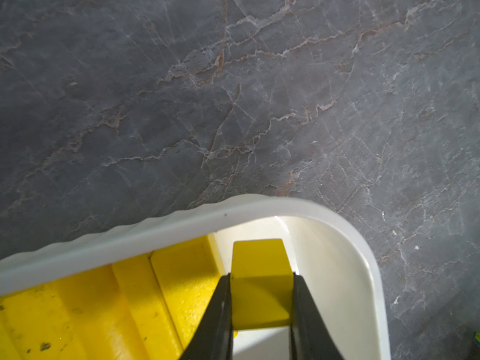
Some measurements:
Query: Gripper needs to go left or right to reach the white plastic tub at pixel column 187, row 224?
Result: Left.
Query: Compute the up-down displacement of the white plastic tub at pixel column 187, row 224 from the gripper's pointing axis in the gripper's own frame.
Result: Up by 0.046 m.
